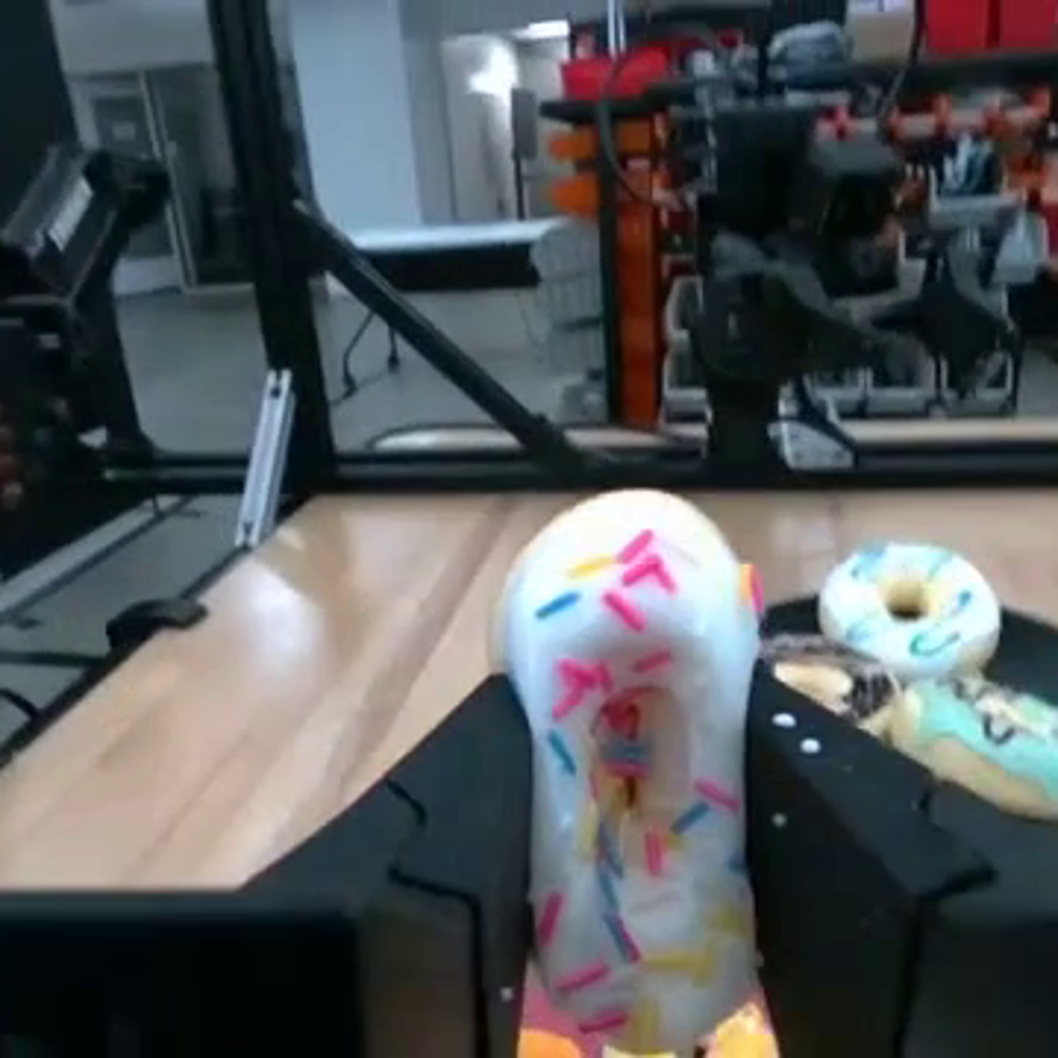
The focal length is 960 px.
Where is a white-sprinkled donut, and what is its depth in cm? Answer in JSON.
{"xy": [903, 603], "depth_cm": 46.6}
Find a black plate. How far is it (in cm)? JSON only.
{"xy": [1047, 662], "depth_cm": 44.5}
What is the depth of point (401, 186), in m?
4.802
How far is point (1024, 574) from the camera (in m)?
0.571
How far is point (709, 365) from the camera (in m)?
0.524
